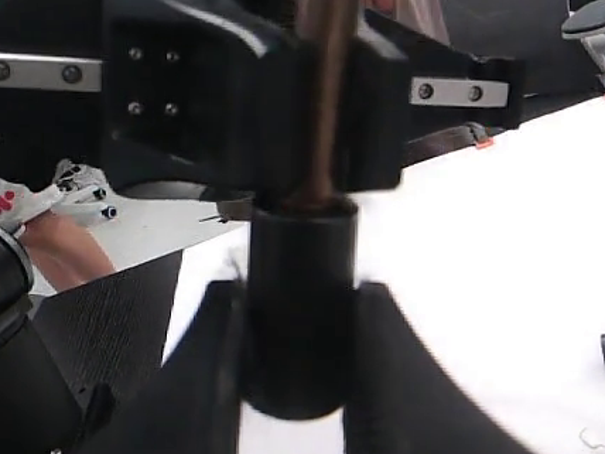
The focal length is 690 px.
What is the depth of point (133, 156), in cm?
13.9
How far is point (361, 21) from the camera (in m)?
0.10
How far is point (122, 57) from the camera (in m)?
0.14
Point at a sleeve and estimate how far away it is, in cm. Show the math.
Position in the image: (298, 297)
Edges: (294, 420), (302, 214)
Size in pixels = √((302 − 294)² + (420 − 214)²) = 206 px
Real size ≈ 3.1 cm
Depth = focal length × real size ÷ size in pixels = 690 × 3.1 ÷ 206 = 10.4 cm
